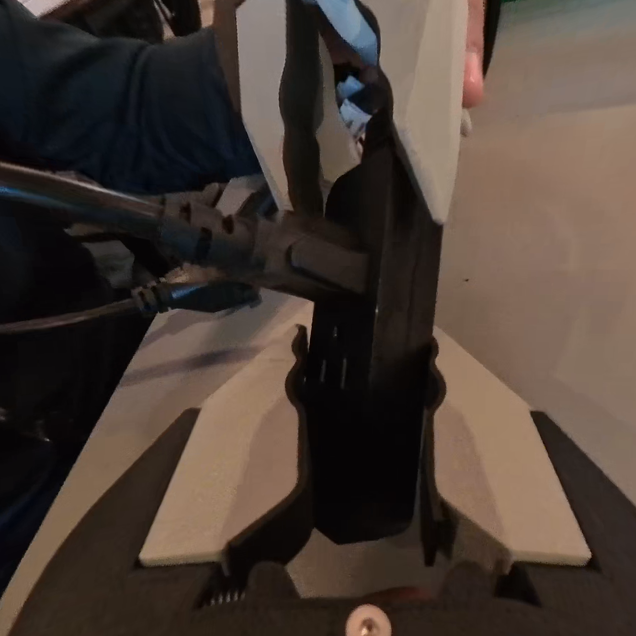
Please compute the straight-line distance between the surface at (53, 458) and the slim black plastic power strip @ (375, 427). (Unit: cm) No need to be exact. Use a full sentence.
The distance separating the surface at (53, 458) and the slim black plastic power strip @ (375, 427) is roughly 36 cm.
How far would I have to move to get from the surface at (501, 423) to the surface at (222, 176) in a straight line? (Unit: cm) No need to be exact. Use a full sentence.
The 3D distance between the surface at (501, 423) and the surface at (222, 176) comes to 34 cm.
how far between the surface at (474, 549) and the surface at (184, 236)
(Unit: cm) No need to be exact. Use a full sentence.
The segment joining the surface at (474, 549) and the surface at (184, 236) has a length of 9 cm.
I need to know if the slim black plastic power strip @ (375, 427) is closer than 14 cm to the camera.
Yes.
